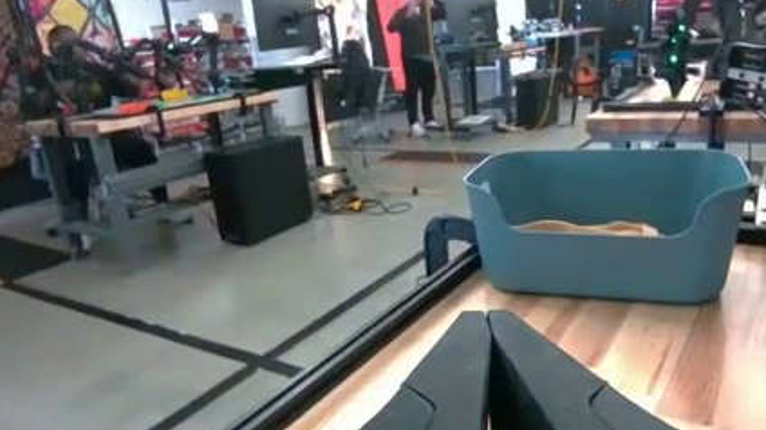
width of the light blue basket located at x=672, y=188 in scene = 0.246m
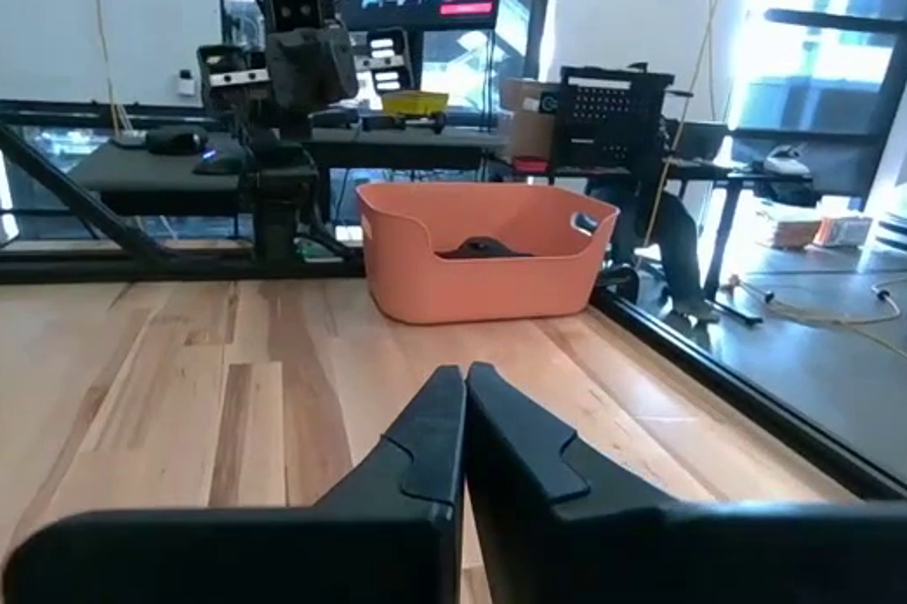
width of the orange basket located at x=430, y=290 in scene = 0.250m
